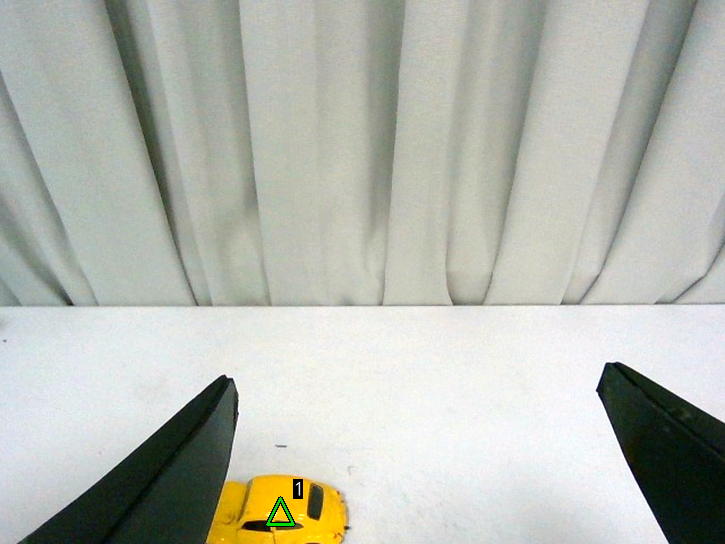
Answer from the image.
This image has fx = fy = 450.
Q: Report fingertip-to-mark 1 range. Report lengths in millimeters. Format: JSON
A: {"result_mm": 243}
